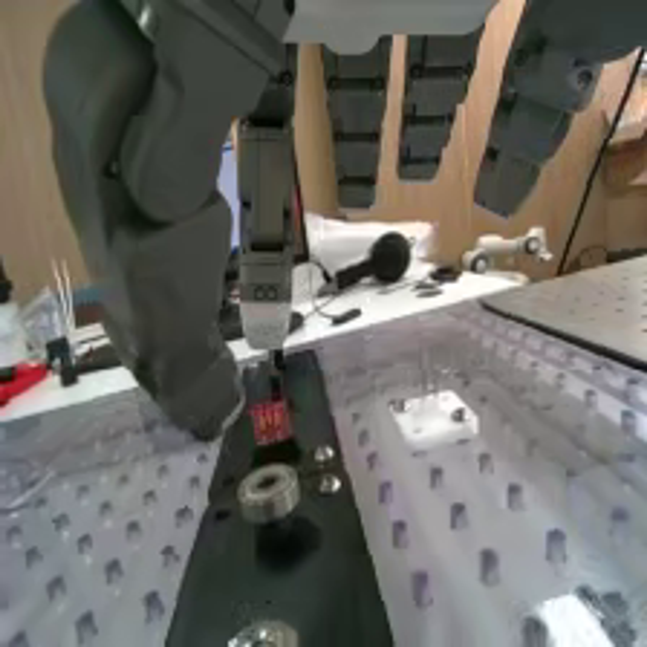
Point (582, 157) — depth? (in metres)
2.79 meters.
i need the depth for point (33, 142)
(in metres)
2.45 meters.
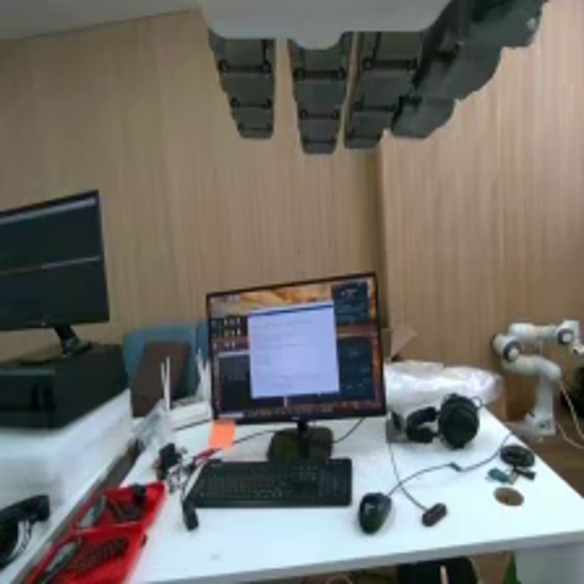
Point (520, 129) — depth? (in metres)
2.53 meters.
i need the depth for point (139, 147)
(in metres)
2.69 meters.
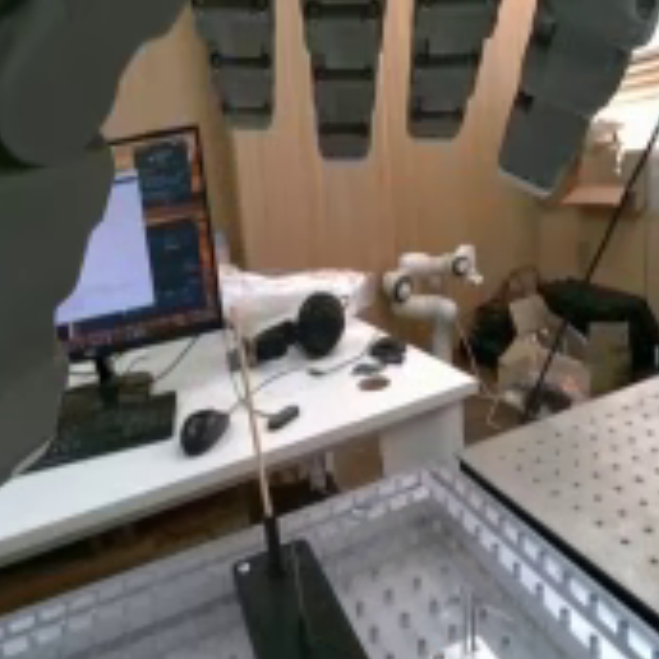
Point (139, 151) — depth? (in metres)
1.03 meters.
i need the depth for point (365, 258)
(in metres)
2.84 meters.
